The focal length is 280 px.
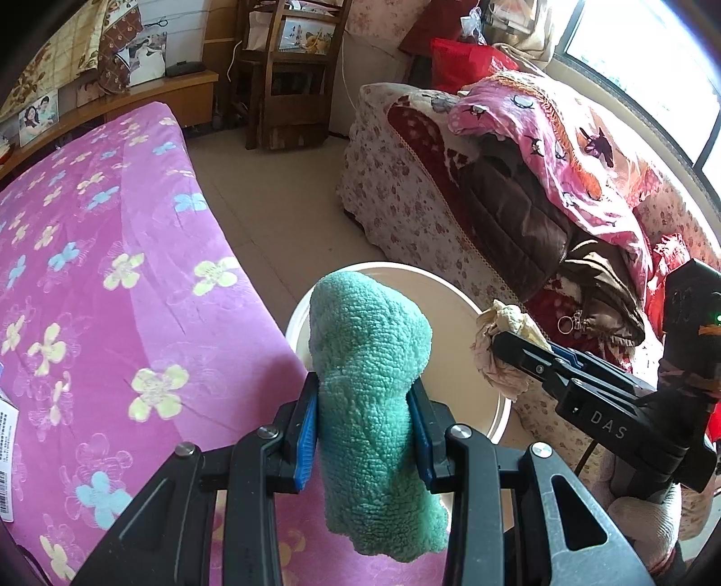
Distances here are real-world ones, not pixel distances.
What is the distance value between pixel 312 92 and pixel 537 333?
1493 millimetres

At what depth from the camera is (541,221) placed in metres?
0.428

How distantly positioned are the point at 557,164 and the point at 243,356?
0.633 metres

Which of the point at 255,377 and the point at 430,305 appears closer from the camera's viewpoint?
the point at 255,377

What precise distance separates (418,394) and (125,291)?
202mm

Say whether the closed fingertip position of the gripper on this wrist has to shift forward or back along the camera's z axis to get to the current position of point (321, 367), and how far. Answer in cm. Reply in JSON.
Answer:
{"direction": "back", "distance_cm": 2.2}

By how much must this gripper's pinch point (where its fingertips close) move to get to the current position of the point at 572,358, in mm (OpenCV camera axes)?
(142, -2, 12)

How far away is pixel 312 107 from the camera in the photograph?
1.048m

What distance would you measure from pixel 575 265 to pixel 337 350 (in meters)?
0.525

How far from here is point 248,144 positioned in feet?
3.628

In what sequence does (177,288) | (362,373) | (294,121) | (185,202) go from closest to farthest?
(362,373), (177,288), (185,202), (294,121)

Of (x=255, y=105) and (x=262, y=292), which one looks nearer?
(x=262, y=292)

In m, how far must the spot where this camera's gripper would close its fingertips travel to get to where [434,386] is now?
0.340

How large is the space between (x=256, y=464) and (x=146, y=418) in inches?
4.18

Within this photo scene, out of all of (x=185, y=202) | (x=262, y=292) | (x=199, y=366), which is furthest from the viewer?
(x=262, y=292)

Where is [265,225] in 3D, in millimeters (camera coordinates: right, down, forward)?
(-312, -276, 844)

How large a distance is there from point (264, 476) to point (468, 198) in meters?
0.551

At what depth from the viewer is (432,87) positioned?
67.1cm

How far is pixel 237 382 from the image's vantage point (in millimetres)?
142

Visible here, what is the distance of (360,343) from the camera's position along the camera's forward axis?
0.336ft

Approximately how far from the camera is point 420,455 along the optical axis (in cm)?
7.8

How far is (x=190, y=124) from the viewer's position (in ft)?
3.006

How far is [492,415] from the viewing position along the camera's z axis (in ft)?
0.927

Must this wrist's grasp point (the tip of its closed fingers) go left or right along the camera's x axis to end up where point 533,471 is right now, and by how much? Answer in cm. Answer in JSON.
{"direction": "right", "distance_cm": 4.8}

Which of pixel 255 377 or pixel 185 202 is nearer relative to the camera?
pixel 255 377

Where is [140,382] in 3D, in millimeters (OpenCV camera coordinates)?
(-130, 43, 121)

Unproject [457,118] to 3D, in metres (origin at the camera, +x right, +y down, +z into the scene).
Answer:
(0.187, -0.369, 0.416)
